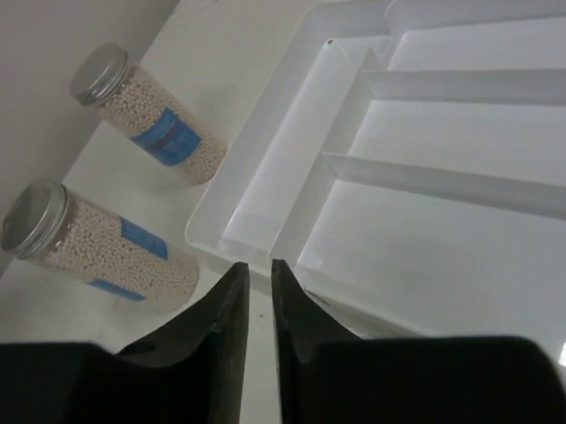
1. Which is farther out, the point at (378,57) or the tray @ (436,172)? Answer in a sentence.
Comparing the point at (378,57) with the tray @ (436,172), the object at greater depth is the point at (378,57).
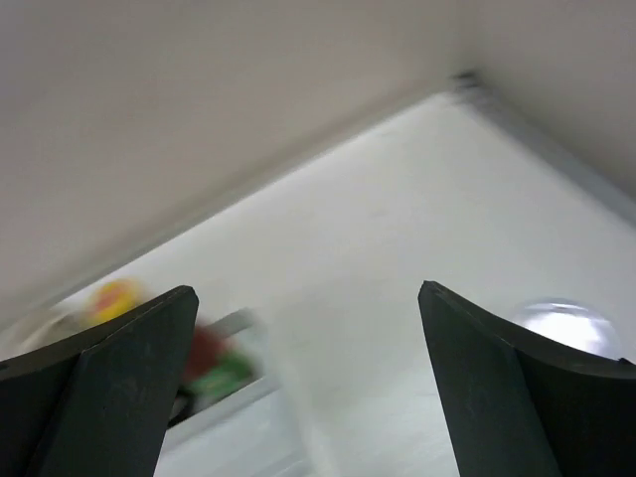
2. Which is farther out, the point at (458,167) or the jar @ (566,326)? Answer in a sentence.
Comparing the point at (458,167) with the jar @ (566,326), the object at greater depth is the point at (458,167).
